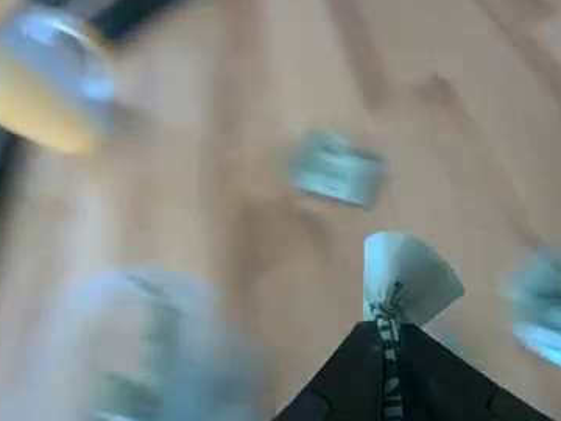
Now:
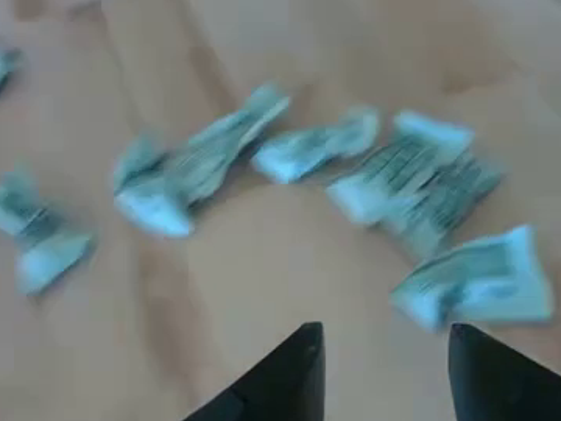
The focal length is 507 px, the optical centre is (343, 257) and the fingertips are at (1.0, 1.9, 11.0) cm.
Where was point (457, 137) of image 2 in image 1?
out of view
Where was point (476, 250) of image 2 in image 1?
out of view
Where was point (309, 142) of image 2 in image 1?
out of view
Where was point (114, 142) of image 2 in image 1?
[500, 257]
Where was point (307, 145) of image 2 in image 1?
out of view
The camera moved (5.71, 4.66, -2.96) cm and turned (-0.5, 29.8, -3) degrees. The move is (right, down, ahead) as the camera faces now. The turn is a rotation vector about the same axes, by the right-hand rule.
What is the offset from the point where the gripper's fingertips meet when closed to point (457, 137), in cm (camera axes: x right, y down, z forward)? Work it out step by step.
In image 1: out of view, so can't triangulate
Depth ≈ 20.8 cm
Right of the camera = (x - centre x) · depth / focal length = (457 - 343) · 20.8 / 507 = 4.7 cm
Down from the camera = (y - centre y) · depth / focal length = (137 - 257) · 20.8 / 507 = -4.9 cm
From the fingertips = (right, down, depth) - fingertips = (4.7, -4.9, 20.8) - (1.0, 1.9, 11.0) = (3.7, -6.8, 9.8) cm
Between the fingers? no
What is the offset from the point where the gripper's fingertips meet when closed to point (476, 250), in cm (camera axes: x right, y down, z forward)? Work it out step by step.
In image 1: out of view, so can't triangulate
Depth ≈ 18.4 cm
Right of the camera = (x - centre x) · depth / focal length = (476 - 343) · 18.4 / 507 = 4.8 cm
Down from the camera = (y - centre y) · depth / focal length = (250 - 257) · 18.4 / 507 = -0.3 cm
From the fingertips = (right, down, depth) - fingertips = (4.8, -0.3, 18.4) - (1.0, 1.9, 11.0) = (3.8, -2.2, 7.4) cm
Between the fingers? no
